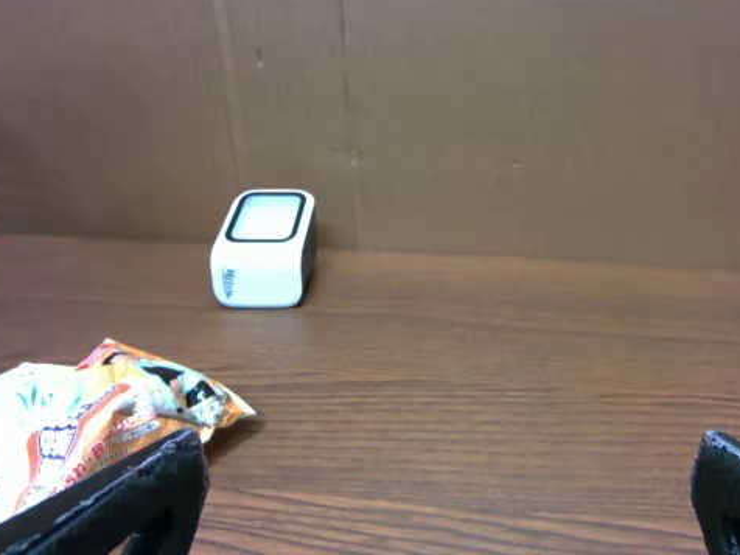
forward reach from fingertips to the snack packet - 16.0 cm
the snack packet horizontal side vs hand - left
